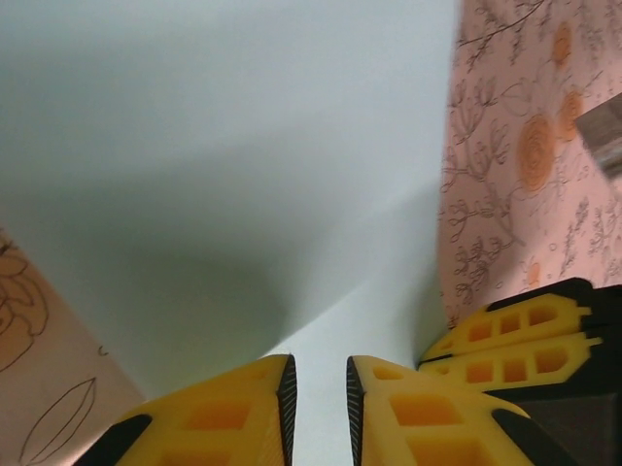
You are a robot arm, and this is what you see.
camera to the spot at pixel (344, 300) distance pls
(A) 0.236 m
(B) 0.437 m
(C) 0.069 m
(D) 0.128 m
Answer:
(D) 0.128 m
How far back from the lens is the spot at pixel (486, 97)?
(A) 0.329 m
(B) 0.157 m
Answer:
(B) 0.157 m
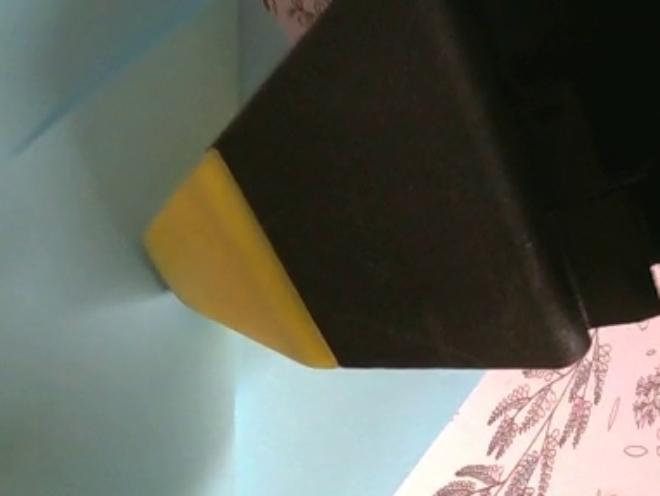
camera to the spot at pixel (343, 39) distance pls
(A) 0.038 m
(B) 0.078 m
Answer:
(B) 0.078 m
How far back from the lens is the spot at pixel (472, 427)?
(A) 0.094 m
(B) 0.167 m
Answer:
(B) 0.167 m
